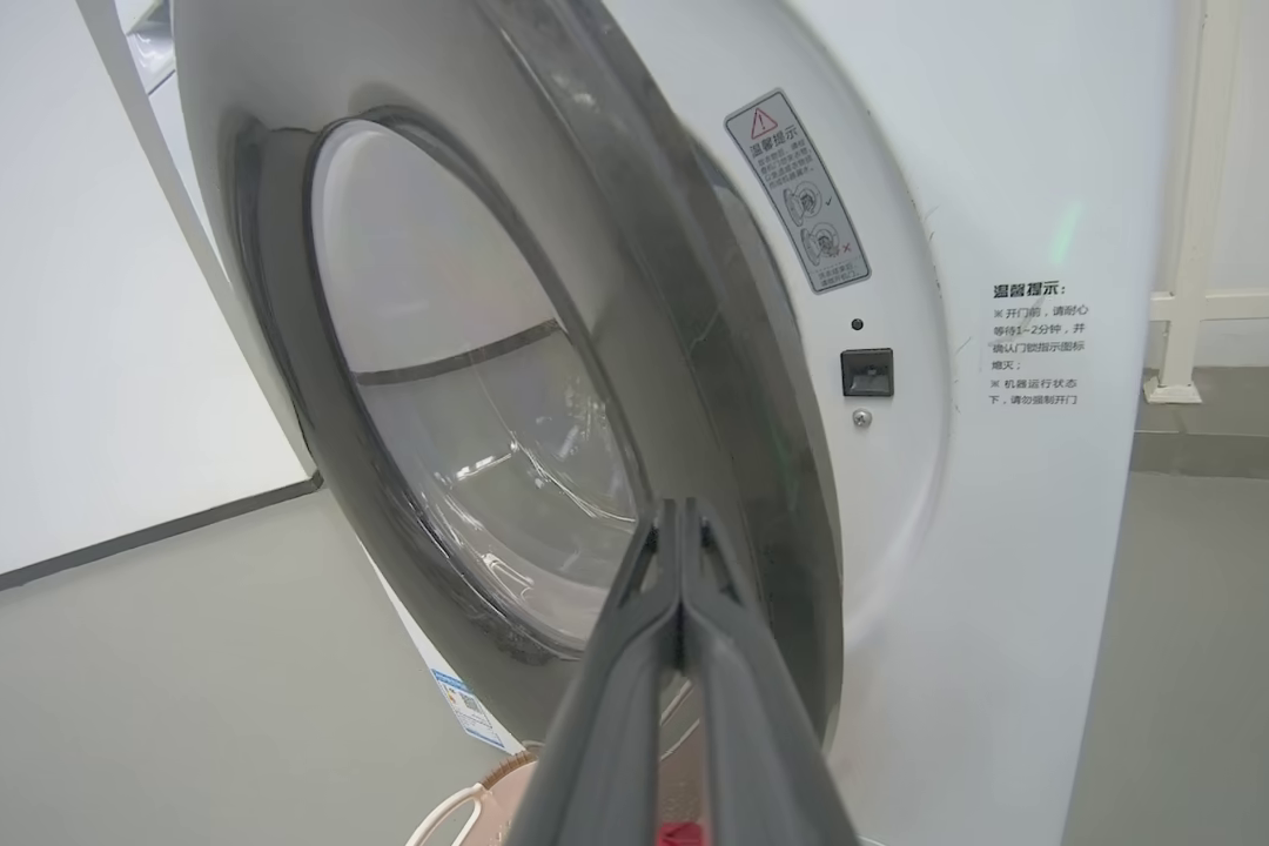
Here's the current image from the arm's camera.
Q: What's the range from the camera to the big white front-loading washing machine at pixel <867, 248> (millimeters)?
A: 233 millimeters.
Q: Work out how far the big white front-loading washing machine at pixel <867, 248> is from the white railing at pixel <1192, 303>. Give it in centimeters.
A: Straight line: 100.9 centimeters.
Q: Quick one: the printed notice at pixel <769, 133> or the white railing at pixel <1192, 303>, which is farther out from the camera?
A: That's the white railing.
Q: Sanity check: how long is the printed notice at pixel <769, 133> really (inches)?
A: It comes to about 3.2 inches.
